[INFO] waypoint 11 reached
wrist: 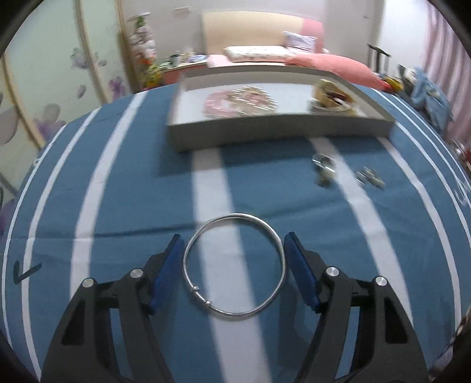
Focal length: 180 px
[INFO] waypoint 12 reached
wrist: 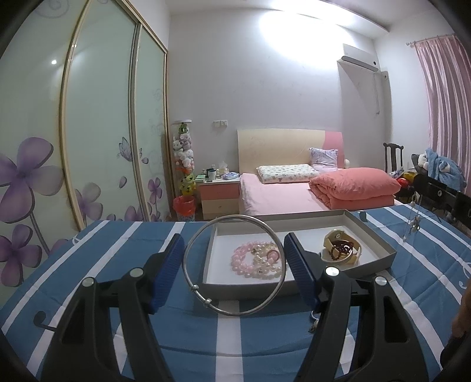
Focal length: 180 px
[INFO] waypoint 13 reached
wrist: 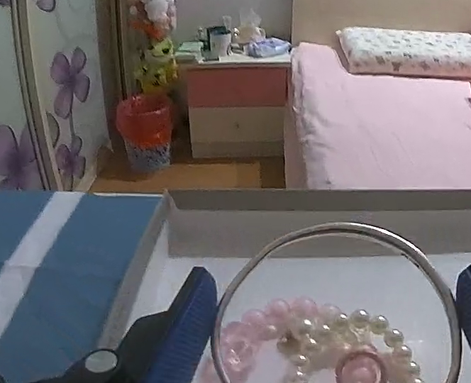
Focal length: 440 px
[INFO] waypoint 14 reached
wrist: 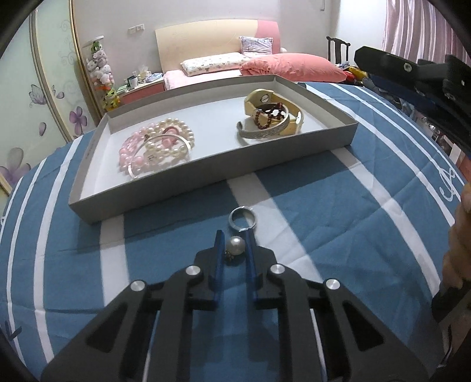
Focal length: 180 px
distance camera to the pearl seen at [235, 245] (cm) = 12
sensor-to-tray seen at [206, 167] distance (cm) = 14
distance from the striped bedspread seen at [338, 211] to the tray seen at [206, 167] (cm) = 12
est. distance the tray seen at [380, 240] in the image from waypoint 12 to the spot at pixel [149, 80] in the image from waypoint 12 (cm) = 212
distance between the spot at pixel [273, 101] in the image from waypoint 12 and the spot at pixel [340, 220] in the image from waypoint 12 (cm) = 208
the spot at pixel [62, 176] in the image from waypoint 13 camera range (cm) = 160
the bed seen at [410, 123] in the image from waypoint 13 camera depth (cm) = 119
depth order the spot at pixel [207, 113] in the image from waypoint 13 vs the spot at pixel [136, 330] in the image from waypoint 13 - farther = spot at pixel [207, 113] in the image from waypoint 13
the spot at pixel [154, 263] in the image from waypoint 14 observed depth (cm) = 12
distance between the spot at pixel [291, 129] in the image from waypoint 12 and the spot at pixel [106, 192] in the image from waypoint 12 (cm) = 209
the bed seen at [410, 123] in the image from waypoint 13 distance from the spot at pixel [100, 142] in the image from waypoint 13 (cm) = 140
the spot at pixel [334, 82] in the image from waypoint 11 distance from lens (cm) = 30
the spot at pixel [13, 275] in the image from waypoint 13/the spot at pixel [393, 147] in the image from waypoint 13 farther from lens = spot at pixel [393, 147] in the image from waypoint 13
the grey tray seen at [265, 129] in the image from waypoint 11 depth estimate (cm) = 17
